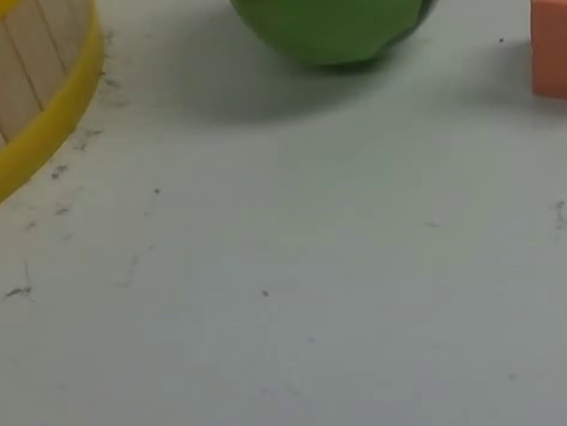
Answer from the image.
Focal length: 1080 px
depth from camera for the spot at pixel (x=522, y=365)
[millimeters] 270 millimeters.
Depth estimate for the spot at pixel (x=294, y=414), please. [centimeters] 27.2 centimeters.
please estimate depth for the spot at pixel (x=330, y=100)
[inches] 14.4 inches.
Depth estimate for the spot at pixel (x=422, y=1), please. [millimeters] 344 millimeters.
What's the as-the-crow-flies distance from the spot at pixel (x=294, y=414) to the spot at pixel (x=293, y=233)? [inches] 2.6 inches.
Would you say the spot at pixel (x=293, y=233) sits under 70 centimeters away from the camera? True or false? True.
